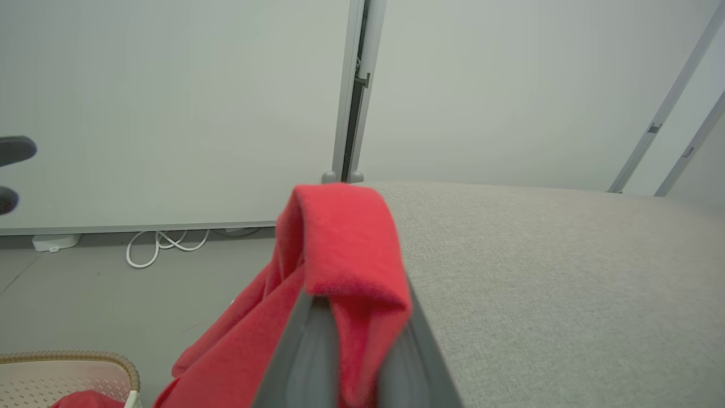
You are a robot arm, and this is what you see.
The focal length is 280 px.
The range offset of the spot at <532, 92> beyond the spot at <109, 136> is 18.8 centimetres.
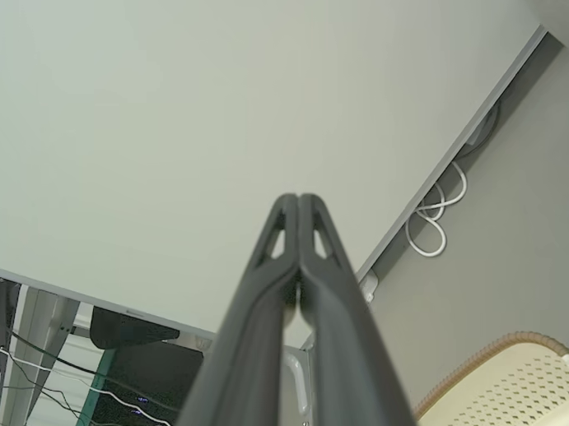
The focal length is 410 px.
The range offset of the spot at <2, 331> beyond the spot at <189, 206> is 29.9 centimetres.
